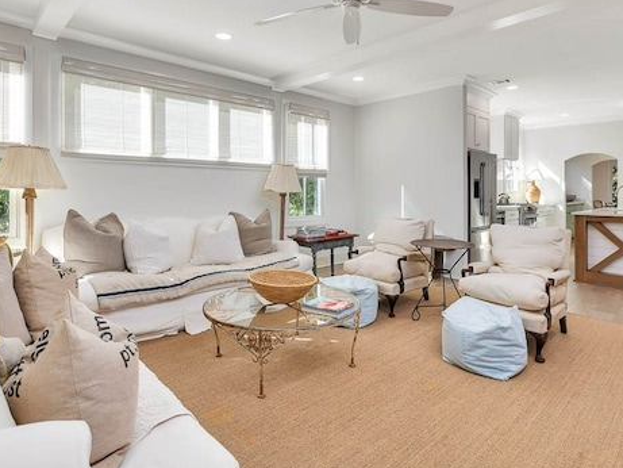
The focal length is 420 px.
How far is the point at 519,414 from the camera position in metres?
2.23

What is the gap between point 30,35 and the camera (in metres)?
3.73

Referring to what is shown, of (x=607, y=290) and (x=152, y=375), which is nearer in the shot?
(x=152, y=375)

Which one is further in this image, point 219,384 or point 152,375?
point 219,384

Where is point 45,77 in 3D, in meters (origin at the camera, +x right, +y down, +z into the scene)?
(-2.38, -1.40, 3.82)

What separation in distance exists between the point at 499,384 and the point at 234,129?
13.1 feet

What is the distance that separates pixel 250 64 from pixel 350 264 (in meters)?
2.56

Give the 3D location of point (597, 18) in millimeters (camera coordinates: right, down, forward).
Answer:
(2474, -1860, 3580)

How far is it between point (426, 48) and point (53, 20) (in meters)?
3.17

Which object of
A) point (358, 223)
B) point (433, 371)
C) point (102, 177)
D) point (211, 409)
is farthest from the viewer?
point (358, 223)

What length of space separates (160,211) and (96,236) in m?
1.08

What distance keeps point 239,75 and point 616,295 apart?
16.4 feet

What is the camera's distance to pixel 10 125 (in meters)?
3.68

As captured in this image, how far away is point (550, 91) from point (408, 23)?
343 centimetres

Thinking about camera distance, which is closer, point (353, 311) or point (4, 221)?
point (353, 311)

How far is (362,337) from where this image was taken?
3424mm

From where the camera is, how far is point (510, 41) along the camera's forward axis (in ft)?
13.4

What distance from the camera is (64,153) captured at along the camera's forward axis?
3.94m

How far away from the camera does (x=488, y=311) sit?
294cm

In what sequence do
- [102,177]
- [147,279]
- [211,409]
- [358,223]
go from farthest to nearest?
1. [358,223]
2. [102,177]
3. [147,279]
4. [211,409]

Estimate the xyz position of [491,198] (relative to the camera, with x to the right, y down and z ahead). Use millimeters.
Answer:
(2533, -504, 5895)

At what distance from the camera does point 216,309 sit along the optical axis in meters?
2.73

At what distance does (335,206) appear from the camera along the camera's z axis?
644 centimetres
